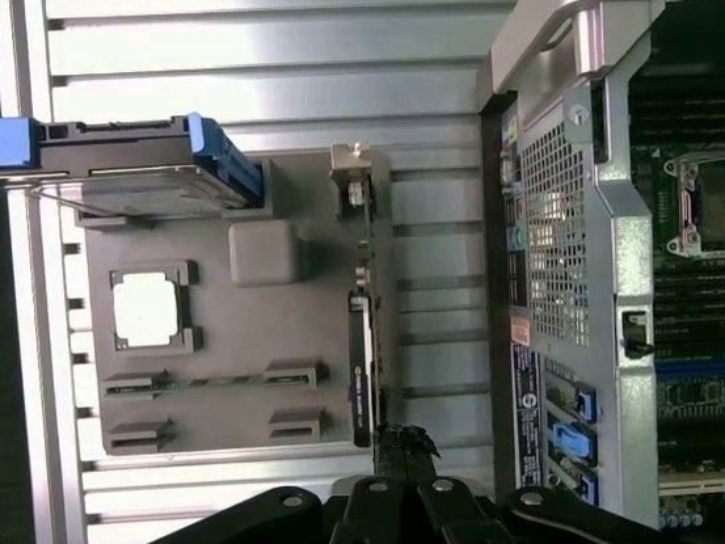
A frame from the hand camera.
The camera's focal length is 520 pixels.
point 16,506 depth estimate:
50 in.
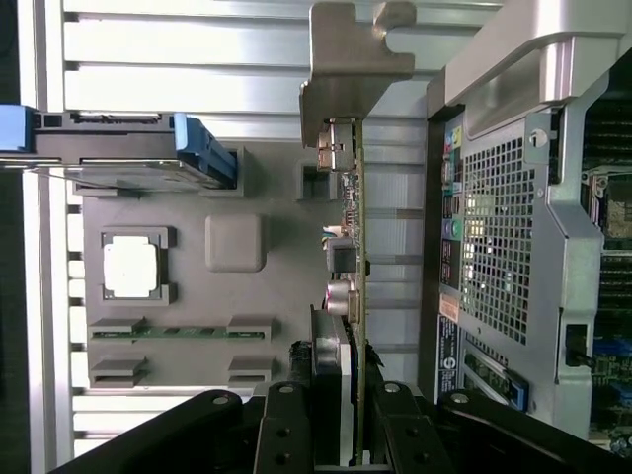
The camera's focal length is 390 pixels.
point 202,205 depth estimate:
13 in.
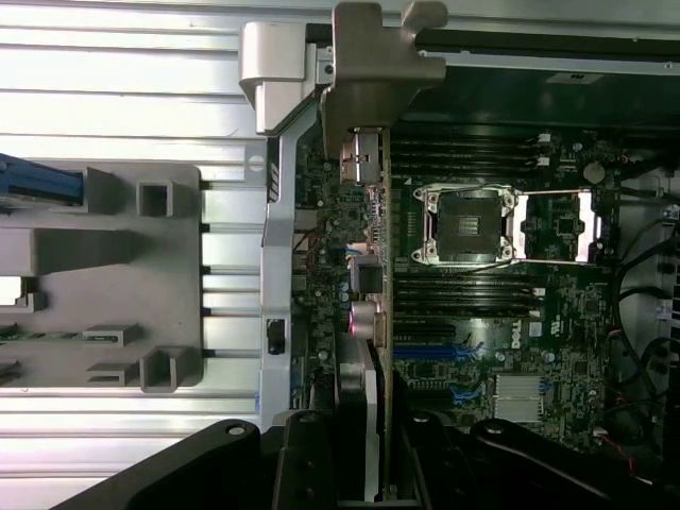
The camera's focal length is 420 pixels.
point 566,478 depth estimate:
3 in.
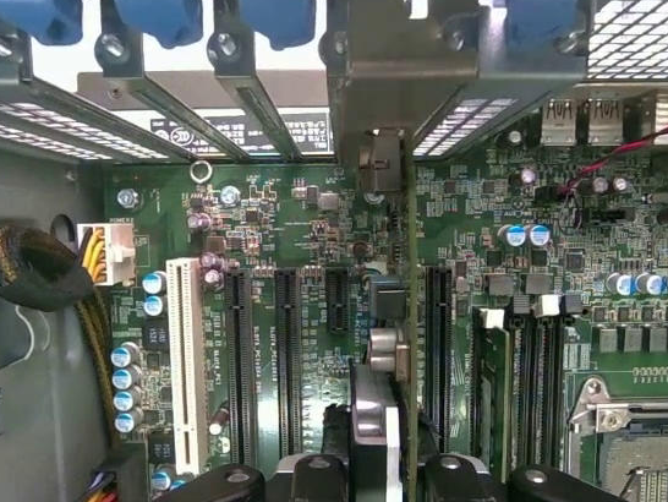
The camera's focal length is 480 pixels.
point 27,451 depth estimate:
6 in.
